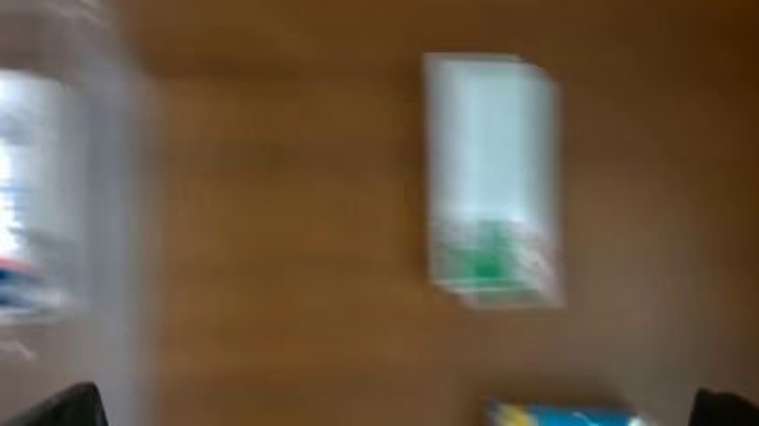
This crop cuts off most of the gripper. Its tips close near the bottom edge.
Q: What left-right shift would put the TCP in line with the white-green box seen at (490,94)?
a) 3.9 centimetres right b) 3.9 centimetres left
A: a
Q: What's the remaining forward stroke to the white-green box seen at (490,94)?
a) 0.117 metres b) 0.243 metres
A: b
